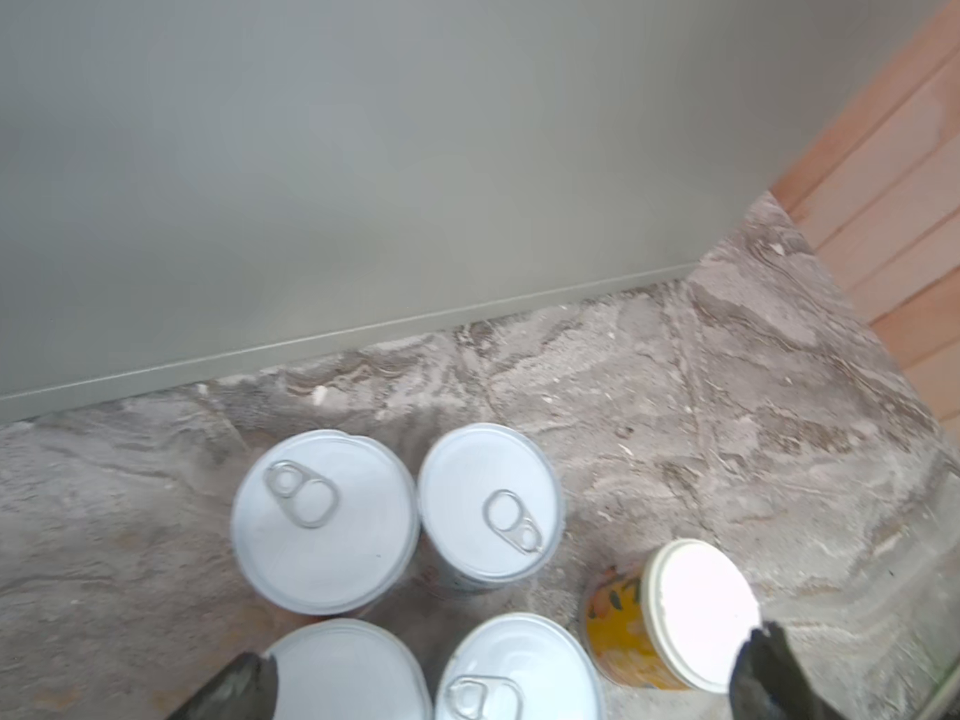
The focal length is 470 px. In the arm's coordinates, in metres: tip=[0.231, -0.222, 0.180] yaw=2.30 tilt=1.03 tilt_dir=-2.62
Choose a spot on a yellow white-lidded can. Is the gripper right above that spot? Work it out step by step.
Yellow white-lidded can: pixel (696, 610)
Going straight down, the gripper lands at: (401, 690)
Error right in the picture ≈ 0.136 m
Error up in the picture ≈ 0.030 m
Picture right, in the arm's axes = (cos(yaw), sin(yaw)) = (cos(2.30), sin(2.30)) = (-0.666, 0.746)
Picture up, in the arm's axes = (-sin(yaw), cos(yaw)) = (-0.746, -0.666)
Move = error right × picture right + error up × picture up = 0.136 × (-0.666, 0.746) + 0.030 × (-0.746, -0.666) = (-0.113, 0.081) m
New position = tip + move = (0.231, -0.222) + (-0.113, 0.081) = (0.118, -0.141) m
Length of the move = √((-0.113)² + 0.081²) = 0.139 m
Lined up (within 0.02 m)? 0.139 ≥ 0.02, so no
